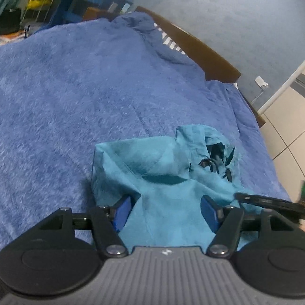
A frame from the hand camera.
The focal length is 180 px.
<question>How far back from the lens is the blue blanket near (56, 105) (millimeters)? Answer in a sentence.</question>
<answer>The camera sees the blue blanket near (56, 105) at a depth of 388 millimeters.</answer>
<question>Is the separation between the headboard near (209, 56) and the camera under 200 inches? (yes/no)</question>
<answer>yes</answer>
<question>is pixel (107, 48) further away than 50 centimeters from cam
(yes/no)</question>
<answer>yes</answer>
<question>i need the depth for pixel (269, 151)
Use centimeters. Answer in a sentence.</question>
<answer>Relative to the camera, pixel (269, 151) sits at a depth of 178.7 centimeters.</answer>
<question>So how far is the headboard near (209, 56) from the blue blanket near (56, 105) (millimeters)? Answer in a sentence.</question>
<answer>In the real scene, the headboard near (209, 56) and the blue blanket near (56, 105) are separated by 2038 millimeters, point to point.</answer>
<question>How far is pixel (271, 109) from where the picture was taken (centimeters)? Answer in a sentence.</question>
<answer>Pixel (271, 109) lies at roughly 208.7 centimeters from the camera.</answer>
